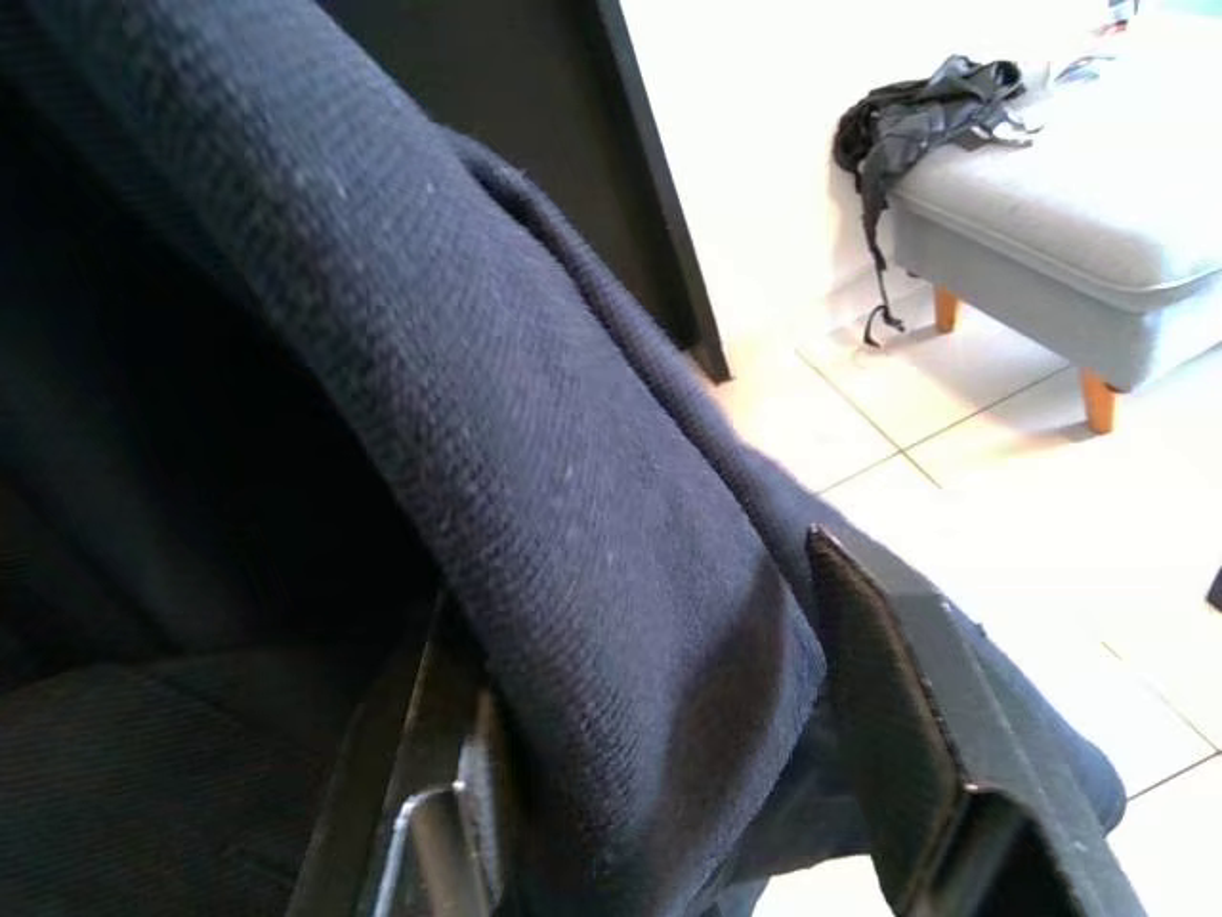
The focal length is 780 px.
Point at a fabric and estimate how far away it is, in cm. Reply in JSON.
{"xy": [493, 411], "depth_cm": 6.6}
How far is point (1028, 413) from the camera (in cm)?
103.7
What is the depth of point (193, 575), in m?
0.098
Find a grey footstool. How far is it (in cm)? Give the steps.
Pixel: (1079, 237)
Edges: (1034, 145), (1149, 378)
Size in the image = √((1149 − 1034)² + (378 − 145)²) = 260 px
Physical size ≈ 31.4 cm
Distance = focal length × physical size / size in the image = 780 × 31.4 / 260 = 94.2 cm
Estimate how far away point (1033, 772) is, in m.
0.067
